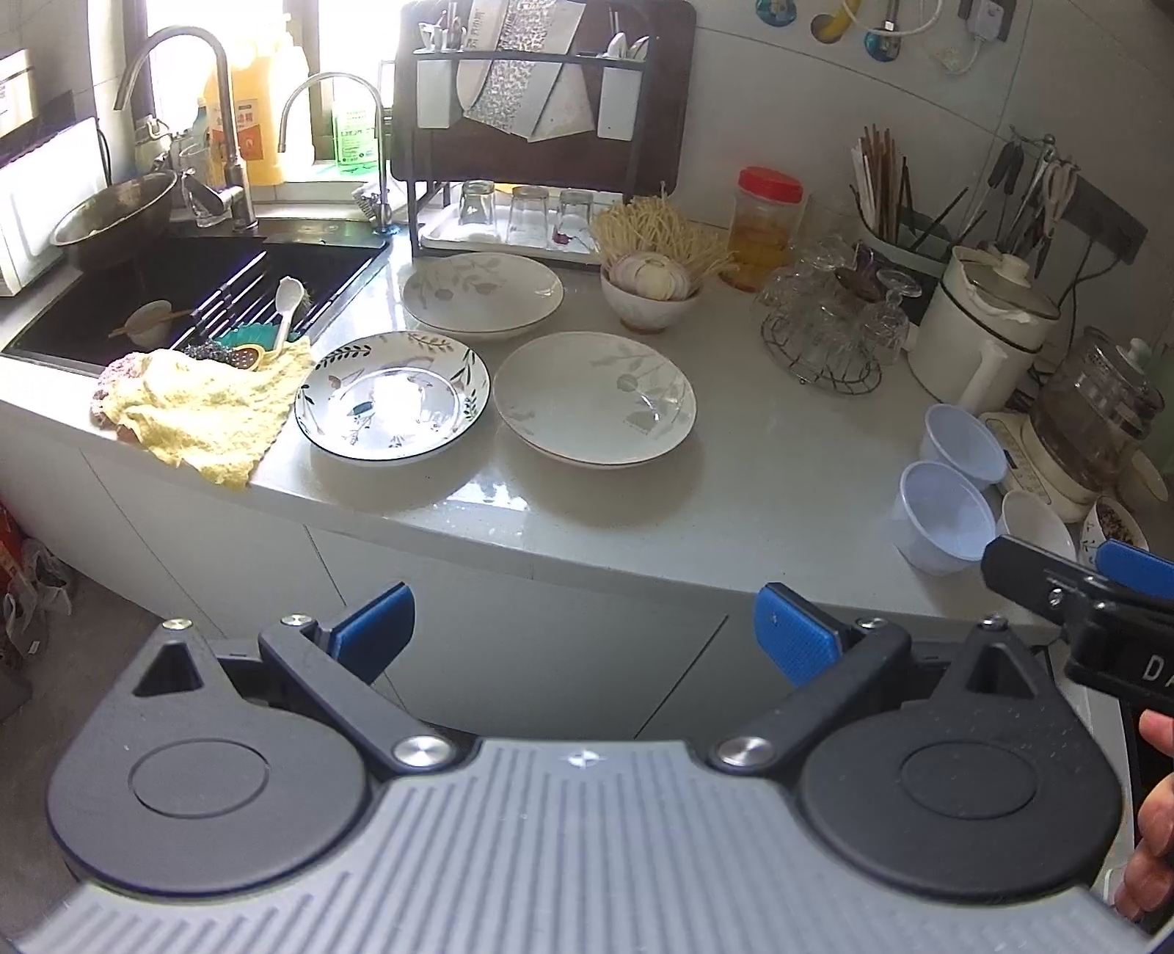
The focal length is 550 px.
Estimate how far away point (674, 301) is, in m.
0.574
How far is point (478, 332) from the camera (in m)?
0.548
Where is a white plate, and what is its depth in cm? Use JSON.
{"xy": [595, 401], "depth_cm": 53.9}
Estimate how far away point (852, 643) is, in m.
0.096
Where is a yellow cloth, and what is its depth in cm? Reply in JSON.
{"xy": [199, 412], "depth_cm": 46.5}
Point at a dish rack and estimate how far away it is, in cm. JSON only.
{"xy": [544, 147], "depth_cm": 64.3}
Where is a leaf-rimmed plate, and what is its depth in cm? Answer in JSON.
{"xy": [393, 397], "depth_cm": 51.0}
